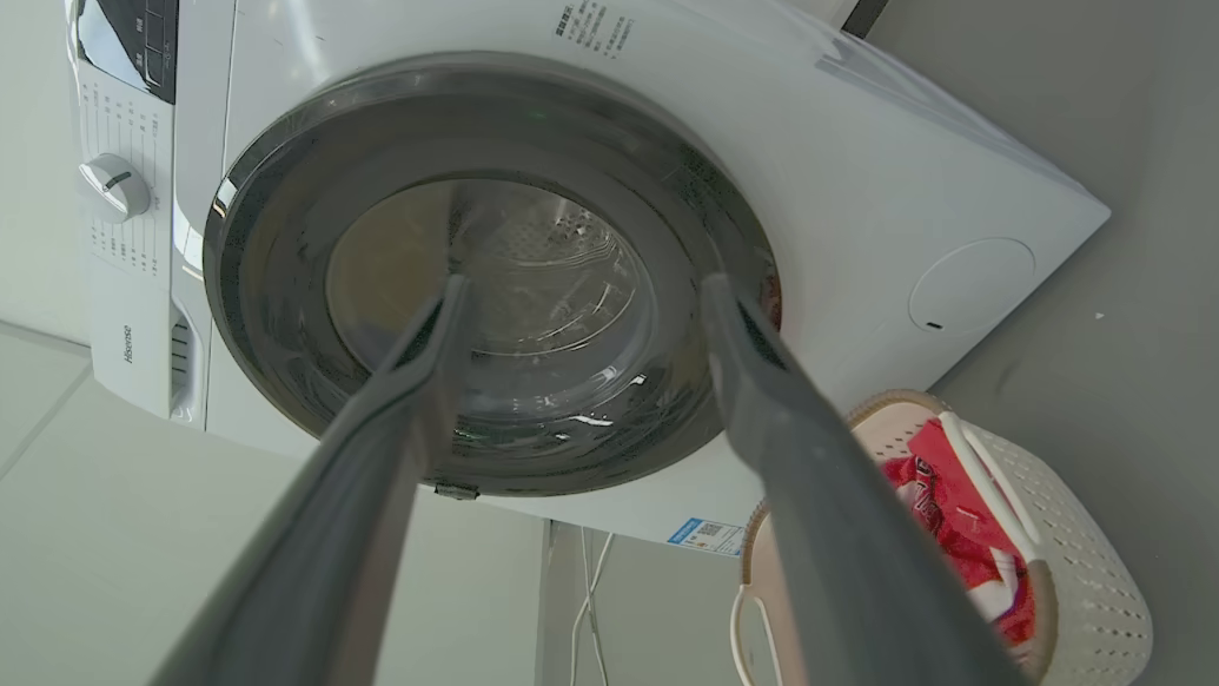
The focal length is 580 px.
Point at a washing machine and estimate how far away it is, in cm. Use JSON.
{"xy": [424, 85], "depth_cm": 36.2}
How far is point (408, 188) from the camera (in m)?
0.441
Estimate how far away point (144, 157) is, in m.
0.459
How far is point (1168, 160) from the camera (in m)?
0.470
